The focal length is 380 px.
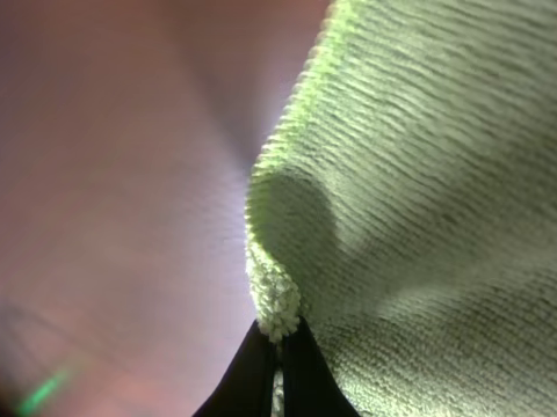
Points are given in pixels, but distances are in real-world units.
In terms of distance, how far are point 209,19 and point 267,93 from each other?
0.02 m

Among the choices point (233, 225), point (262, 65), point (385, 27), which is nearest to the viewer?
point (385, 27)

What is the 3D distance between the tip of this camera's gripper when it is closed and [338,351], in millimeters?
20

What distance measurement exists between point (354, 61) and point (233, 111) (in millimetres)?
37

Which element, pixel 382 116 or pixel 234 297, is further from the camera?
pixel 234 297

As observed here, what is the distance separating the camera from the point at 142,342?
17.3 centimetres

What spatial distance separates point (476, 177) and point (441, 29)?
0.094 ft

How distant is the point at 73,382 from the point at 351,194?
0.23 metres

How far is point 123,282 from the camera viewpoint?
0.16m

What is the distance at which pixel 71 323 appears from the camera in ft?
0.65

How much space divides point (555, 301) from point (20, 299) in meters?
0.25

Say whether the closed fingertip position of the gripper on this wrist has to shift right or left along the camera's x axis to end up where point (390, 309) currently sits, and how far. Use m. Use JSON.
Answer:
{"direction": "right", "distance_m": 0.029}

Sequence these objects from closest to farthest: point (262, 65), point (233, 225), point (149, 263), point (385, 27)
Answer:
point (385, 27) → point (262, 65) → point (233, 225) → point (149, 263)

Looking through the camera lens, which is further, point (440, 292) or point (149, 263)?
point (149, 263)

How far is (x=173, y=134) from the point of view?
11.4cm

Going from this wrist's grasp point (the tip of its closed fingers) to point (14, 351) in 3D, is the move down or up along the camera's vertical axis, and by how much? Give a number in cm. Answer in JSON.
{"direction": "down", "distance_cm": 6.5}

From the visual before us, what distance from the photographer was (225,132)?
0.10 metres

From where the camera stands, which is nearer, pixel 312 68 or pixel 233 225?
pixel 312 68

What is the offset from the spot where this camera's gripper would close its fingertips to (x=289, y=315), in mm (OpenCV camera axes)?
(3, -8, -3)

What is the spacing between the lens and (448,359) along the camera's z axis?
0.09m

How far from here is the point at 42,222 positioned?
0.17 m

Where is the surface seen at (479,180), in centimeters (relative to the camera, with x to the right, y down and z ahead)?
(3.9, -0.6, 7.4)

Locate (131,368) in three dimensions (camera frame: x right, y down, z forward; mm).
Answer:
(-74, 81, 188)

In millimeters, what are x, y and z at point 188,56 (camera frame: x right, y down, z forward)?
(-24, -41, 101)

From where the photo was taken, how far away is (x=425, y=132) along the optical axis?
74mm

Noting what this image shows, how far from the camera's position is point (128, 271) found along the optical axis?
155 millimetres

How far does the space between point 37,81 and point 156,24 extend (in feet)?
0.20
